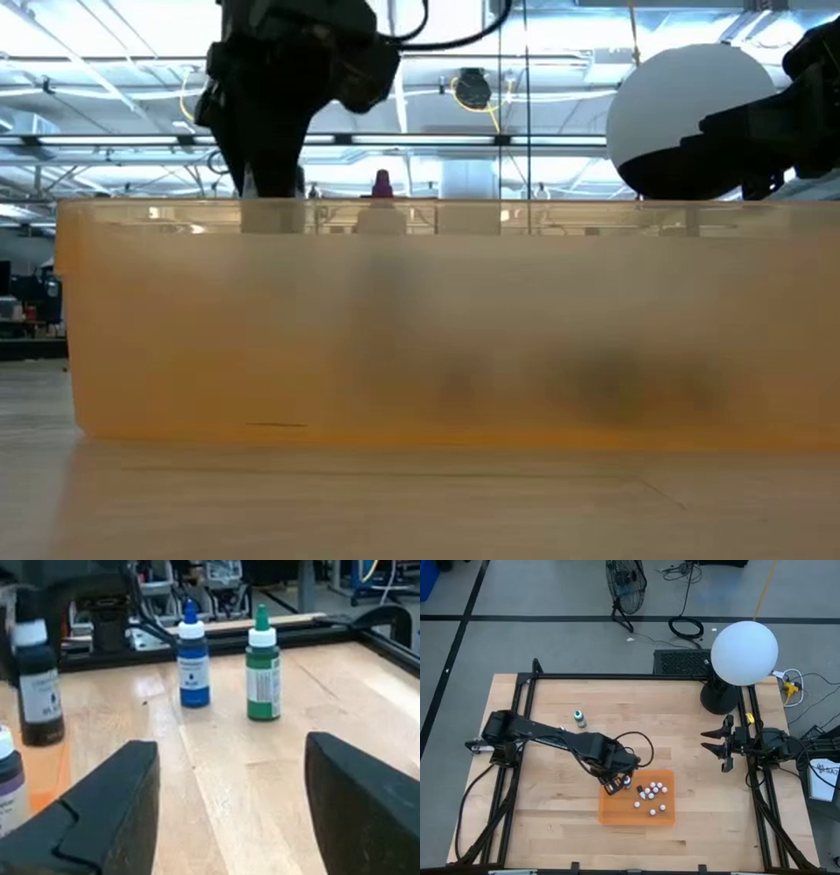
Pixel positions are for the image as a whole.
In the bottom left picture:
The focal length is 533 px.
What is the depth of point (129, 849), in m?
0.073
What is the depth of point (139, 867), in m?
0.081
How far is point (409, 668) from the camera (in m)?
0.661
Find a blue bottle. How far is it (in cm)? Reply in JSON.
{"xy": [191, 659], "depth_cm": 57.6}
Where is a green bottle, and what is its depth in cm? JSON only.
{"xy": [262, 666], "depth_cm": 53.0}
